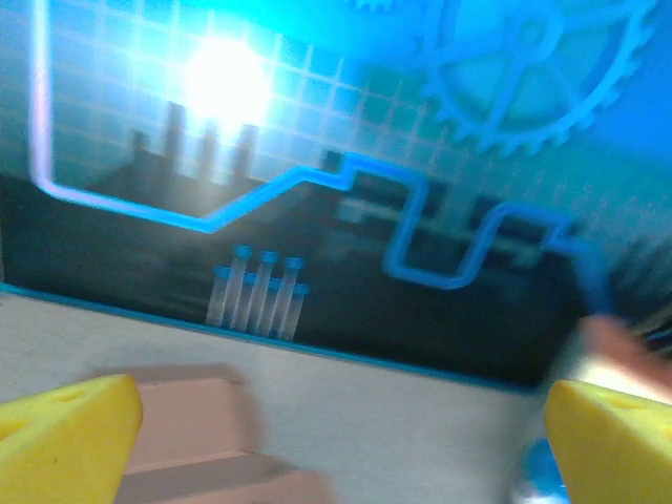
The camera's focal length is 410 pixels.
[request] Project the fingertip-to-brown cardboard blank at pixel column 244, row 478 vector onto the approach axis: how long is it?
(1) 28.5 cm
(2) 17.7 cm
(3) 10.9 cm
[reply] 2
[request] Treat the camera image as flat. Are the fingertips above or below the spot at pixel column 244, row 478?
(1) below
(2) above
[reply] 2
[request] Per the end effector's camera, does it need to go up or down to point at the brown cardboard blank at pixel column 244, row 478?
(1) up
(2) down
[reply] 2
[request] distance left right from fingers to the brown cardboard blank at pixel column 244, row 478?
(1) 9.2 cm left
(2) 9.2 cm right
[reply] 1
